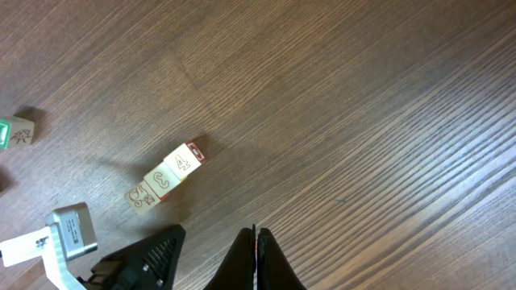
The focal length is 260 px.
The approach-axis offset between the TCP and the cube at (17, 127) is 19 cm.
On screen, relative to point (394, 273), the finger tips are higher.
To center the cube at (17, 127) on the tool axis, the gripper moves 26 cm to the left and 3 cm down.
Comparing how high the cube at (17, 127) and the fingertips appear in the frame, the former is higher.
